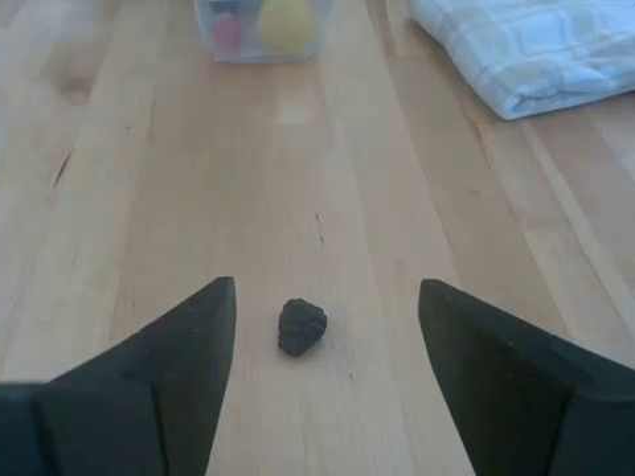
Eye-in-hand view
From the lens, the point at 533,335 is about 8cm away.
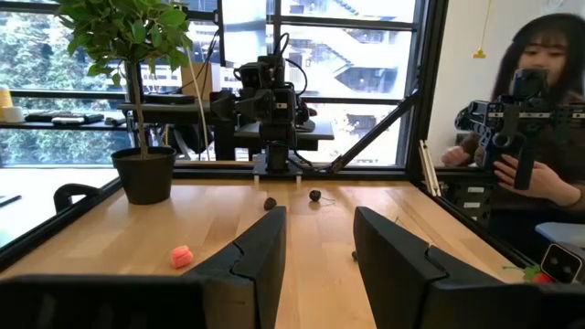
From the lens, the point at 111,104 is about 308cm away.
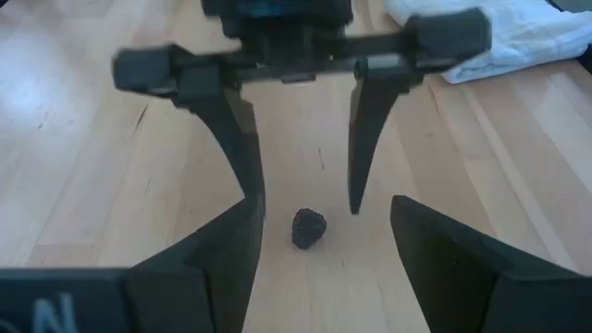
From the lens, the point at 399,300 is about 19cm away.
